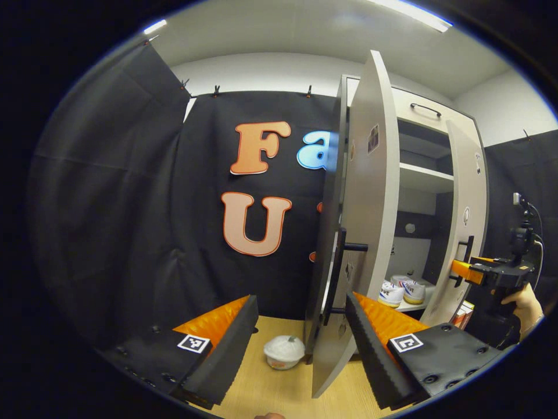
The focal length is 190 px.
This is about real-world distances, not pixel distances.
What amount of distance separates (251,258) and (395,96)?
931 mm

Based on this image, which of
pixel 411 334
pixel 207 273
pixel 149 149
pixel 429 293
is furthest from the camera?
pixel 207 273

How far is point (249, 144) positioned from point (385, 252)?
0.852 metres

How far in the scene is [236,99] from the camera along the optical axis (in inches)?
35.20

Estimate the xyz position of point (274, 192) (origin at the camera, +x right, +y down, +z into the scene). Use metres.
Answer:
(-0.023, -0.084, 0.830)

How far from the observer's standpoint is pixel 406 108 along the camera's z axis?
1.253ft

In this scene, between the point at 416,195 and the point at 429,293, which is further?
the point at 416,195

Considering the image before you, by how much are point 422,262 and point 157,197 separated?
4.053 feet

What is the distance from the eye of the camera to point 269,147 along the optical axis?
84.6 cm

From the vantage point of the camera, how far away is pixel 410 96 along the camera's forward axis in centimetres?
37.8

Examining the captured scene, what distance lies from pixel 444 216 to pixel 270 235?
77.9cm

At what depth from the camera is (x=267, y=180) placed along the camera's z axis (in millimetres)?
836

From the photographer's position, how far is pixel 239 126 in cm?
86.8

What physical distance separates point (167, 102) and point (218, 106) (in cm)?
32.6

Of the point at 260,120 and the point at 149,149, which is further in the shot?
the point at 260,120

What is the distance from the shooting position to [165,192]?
2.410 ft

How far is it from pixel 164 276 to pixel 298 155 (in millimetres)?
884

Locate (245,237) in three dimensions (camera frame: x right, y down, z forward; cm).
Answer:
(-15.6, 14.3, 83.9)

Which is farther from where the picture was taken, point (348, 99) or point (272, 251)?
point (272, 251)

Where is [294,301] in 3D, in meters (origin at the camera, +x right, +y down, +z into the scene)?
(0.067, 0.510, 0.808)

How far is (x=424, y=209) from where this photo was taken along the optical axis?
636mm

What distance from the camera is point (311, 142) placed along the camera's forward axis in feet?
2.707

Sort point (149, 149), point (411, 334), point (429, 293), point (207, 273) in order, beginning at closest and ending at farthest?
point (411, 334), point (429, 293), point (149, 149), point (207, 273)
